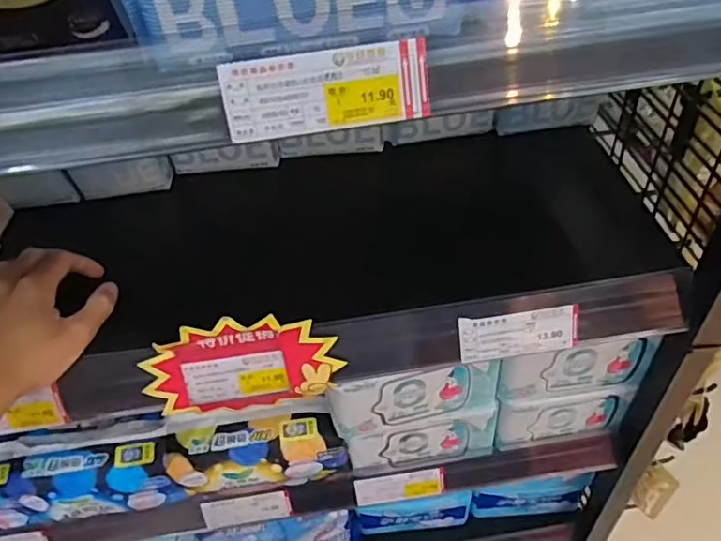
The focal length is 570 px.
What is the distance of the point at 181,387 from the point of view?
438 mm

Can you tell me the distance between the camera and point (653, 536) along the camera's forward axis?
1780mm

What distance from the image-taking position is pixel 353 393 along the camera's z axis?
0.492 meters

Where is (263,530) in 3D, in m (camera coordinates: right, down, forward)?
(-0.126, 0.339, 0.738)

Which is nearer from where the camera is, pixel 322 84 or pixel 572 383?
pixel 322 84

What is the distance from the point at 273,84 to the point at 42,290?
27.2cm

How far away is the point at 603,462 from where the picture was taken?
651mm

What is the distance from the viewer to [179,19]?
0.270 m

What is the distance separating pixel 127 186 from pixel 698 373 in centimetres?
57.6

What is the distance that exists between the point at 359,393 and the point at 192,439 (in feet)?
0.590

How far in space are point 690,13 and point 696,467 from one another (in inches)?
71.41

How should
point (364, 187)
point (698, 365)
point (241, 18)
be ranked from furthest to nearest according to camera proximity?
point (364, 187) → point (698, 365) → point (241, 18)

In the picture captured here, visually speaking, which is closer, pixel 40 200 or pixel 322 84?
pixel 322 84

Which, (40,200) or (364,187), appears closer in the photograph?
(40,200)

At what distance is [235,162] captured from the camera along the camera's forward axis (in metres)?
0.607

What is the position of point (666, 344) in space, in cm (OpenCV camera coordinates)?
(27.1, 6.6, 49.8)

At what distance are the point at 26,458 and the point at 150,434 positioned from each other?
0.115 m

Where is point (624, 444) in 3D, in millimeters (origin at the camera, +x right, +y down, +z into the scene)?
(291, 192, 618)

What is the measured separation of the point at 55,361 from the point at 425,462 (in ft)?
1.221

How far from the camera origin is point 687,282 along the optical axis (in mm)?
445

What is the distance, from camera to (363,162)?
0.673 m

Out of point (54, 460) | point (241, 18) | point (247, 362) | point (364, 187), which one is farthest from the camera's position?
point (364, 187)

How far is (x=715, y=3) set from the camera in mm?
324
